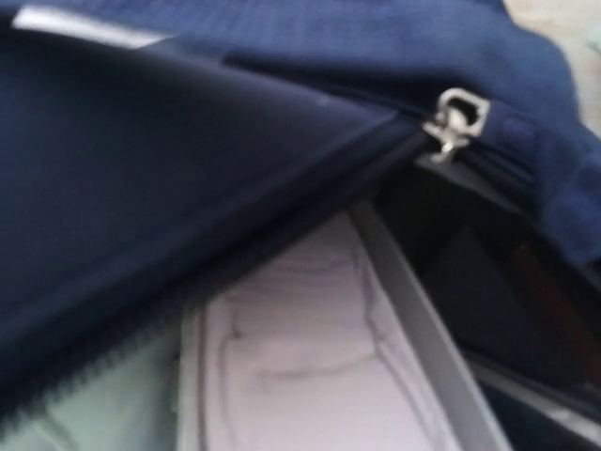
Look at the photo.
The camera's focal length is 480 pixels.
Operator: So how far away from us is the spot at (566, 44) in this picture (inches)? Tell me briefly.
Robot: Close to 8.9 inches.
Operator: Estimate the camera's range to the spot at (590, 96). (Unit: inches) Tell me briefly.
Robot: Maybe 8.3 inches.
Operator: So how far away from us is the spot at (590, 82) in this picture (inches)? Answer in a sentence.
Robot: The spot at (590, 82) sits about 8.3 inches away.
